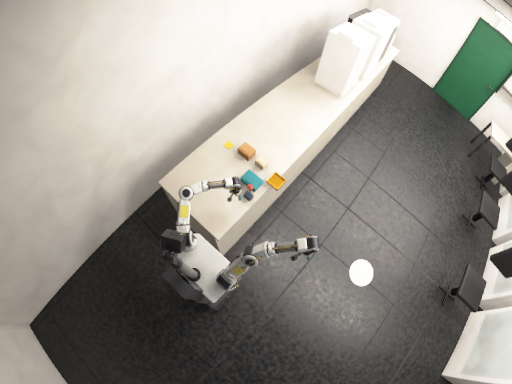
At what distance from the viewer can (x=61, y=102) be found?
1255 millimetres

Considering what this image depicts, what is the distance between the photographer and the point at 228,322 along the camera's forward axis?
7.825ft

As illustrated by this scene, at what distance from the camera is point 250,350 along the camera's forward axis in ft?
7.444

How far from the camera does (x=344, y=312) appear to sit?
8.147 ft

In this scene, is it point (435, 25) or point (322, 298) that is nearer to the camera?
point (322, 298)

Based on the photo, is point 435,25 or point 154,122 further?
point 435,25

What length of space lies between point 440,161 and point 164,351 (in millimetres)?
4838

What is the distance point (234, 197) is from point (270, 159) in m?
0.481

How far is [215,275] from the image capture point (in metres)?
1.497

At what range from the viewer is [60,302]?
2.238 meters

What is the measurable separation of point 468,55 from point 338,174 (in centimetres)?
394.6

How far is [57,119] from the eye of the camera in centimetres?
130.4

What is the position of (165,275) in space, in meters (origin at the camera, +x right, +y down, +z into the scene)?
(-0.504, 0.465, 1.299)

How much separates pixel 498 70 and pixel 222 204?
18.399 feet

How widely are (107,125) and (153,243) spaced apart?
146.2 cm

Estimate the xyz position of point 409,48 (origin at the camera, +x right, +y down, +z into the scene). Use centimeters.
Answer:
(332.6, -310.9, 418.1)

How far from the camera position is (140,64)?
5.274 feet

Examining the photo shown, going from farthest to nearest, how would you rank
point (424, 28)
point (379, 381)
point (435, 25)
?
point (424, 28)
point (435, 25)
point (379, 381)

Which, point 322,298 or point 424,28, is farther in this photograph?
point 424,28

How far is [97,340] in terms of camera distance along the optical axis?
2127 mm

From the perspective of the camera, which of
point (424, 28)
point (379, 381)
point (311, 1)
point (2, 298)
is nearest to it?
point (2, 298)

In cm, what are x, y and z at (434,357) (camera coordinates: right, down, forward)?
(230.5, 213.7, 220.4)

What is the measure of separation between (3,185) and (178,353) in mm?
2237
